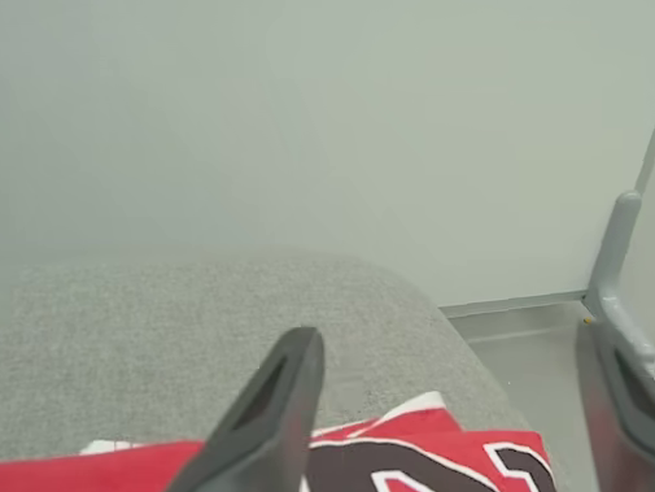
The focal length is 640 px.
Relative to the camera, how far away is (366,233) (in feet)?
2.458

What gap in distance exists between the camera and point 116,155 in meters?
0.640

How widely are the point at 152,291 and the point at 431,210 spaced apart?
464 mm

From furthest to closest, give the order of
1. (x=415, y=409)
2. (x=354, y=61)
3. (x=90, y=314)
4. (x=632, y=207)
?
(x=632, y=207), (x=354, y=61), (x=90, y=314), (x=415, y=409)

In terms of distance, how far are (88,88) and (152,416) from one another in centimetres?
42.4

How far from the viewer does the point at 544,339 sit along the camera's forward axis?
960mm

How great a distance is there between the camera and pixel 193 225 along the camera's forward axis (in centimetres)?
69.4

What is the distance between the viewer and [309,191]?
0.706 m

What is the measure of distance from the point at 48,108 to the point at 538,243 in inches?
22.59

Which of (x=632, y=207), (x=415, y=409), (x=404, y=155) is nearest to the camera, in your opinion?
(x=415, y=409)

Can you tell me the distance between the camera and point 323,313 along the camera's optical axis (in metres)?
0.344

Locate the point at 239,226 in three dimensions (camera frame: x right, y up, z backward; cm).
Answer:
(-9.0, 2.0, -70.7)

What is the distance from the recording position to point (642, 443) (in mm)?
74

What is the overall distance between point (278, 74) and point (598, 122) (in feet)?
1.271

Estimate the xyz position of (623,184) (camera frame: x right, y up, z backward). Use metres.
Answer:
(0.390, 0.082, -0.805)

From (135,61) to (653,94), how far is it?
1.890 feet

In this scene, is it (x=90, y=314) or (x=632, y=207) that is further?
(x=632, y=207)

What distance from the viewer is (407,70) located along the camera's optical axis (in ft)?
2.178

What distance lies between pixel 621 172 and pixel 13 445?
2.481 feet

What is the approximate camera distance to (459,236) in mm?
786

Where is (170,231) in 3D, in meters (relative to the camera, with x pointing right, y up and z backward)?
(-0.157, 0.014, -0.693)

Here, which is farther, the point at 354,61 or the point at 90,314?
the point at 354,61

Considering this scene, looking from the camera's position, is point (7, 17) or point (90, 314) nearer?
point (90, 314)
